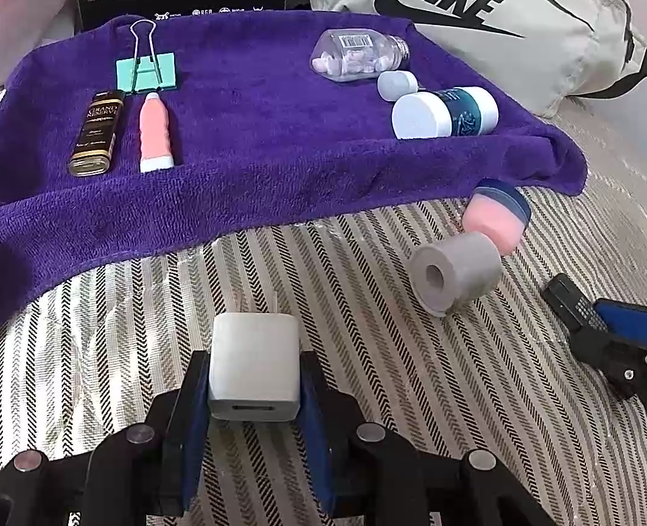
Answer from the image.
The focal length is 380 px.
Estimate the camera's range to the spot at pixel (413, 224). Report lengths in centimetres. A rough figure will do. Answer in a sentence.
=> It's 18 cm away.
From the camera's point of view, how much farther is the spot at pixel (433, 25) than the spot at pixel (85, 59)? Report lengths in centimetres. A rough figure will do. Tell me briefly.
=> Just about 9 cm.
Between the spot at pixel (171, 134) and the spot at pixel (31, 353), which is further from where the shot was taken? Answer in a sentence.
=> I'd go with the spot at pixel (171, 134).
